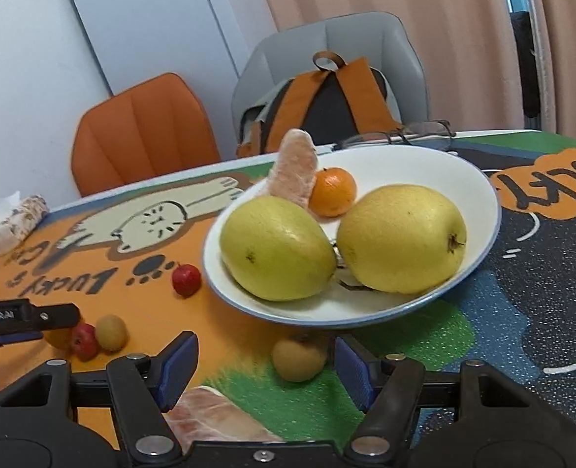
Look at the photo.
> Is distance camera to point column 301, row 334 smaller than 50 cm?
yes
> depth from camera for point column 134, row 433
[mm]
It's 56 mm away.
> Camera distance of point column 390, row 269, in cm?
Point column 390, row 269 sits about 18 cm away.
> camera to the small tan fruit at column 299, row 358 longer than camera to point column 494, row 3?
no
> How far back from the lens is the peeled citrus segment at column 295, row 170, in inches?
11 in.
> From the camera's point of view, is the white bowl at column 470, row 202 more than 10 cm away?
yes
